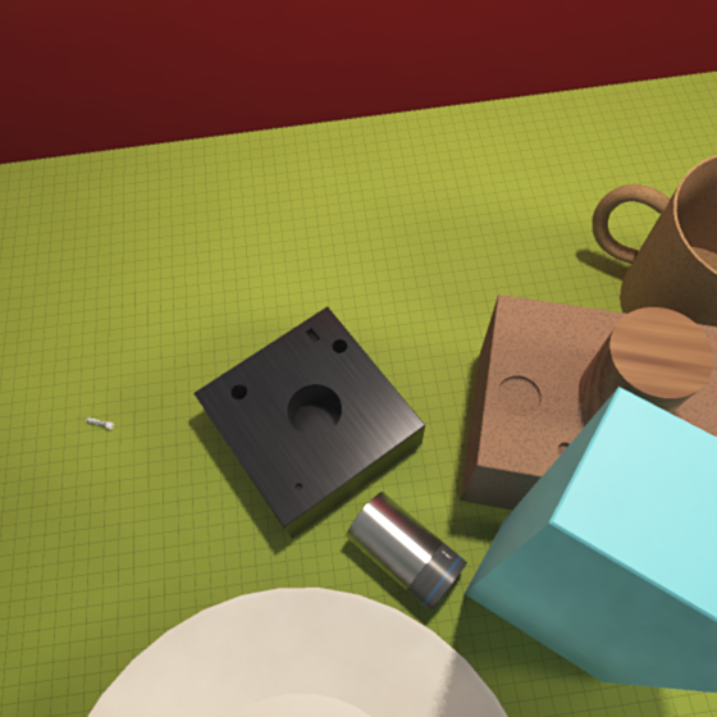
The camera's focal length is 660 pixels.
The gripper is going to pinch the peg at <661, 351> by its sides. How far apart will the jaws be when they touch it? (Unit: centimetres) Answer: 4.4 cm
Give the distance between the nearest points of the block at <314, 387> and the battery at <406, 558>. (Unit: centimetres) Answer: 1.3 cm
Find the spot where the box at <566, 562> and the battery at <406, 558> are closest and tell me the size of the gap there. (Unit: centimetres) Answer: 0.7 cm
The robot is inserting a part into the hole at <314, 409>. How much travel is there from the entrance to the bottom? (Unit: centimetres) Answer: 2.6 cm
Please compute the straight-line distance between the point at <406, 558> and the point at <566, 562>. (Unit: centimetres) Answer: 15.9 cm
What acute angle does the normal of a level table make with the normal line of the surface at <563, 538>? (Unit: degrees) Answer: 89 degrees
